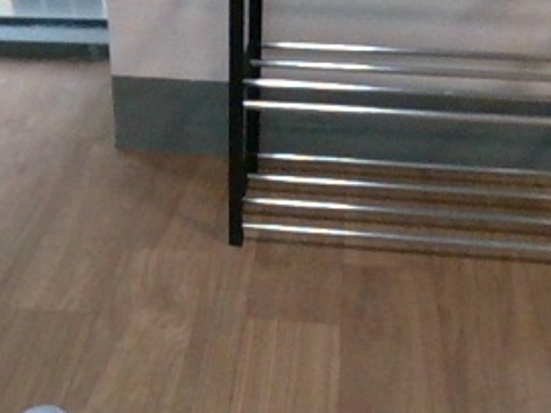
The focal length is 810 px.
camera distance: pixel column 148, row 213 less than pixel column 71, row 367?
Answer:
no
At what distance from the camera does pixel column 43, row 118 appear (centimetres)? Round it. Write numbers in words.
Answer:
one hundred twenty-seven centimetres
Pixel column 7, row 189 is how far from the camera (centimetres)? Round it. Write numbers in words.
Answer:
one hundred nine centimetres
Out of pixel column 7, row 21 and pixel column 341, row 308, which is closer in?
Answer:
pixel column 341, row 308
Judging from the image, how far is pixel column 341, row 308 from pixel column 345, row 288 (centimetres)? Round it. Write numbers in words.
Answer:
four centimetres
